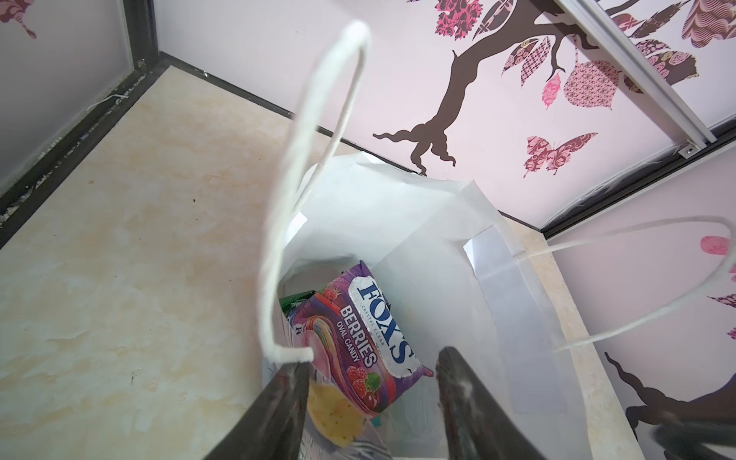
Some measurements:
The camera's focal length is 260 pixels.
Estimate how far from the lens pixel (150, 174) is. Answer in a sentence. The camera sees pixel (150, 174) at a depth of 14 inches.
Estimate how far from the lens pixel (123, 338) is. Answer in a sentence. The camera sees pixel (123, 338) at a depth of 10 inches.
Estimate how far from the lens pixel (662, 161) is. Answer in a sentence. The camera sees pixel (662, 161) at a depth of 28 inches.
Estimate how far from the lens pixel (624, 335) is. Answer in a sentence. The camera sees pixel (624, 335) at a depth of 27 inches.
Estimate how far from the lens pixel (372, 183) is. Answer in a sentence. The camera sees pixel (372, 183) at a depth of 9 inches.
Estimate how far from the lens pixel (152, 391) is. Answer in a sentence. The camera sees pixel (152, 391) at a depth of 10 inches.
